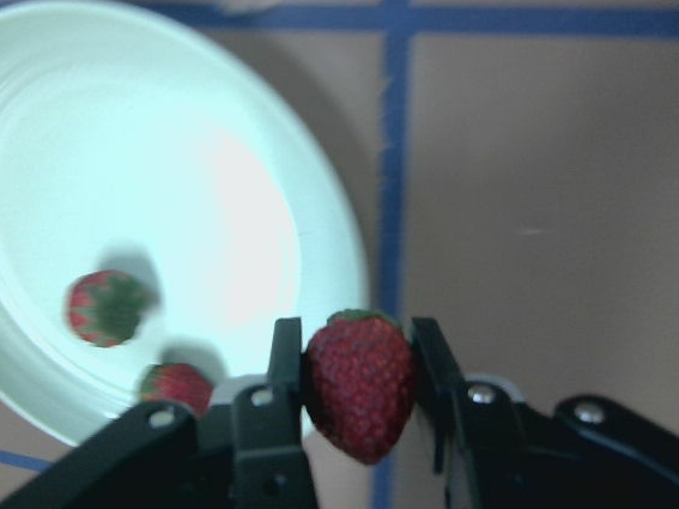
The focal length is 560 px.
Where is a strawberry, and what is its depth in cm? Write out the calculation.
Pixel: (359, 359)
Endpoints: (359, 310), (359, 460)
Apparent size = 460 - 310 = 150 px
Actual size ≈ 3.8 cm
Depth = focal length * actual size / apparent size = 560 * 3.8 / 150 = 14.2 cm
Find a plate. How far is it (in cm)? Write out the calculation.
Pixel: (98, 138)
Endpoints: (39, 0), (178, 358)
Apparent size = sqrt((178 - 39)^2 + (358 - 0)^2) = 384 px
Actual size ≈ 15.4 cm
Depth = focal length * actual size / apparent size = 560 * 15.4 / 384 = 22.5 cm
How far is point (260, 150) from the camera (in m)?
0.20
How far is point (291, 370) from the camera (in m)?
0.13
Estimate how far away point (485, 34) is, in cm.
18.2
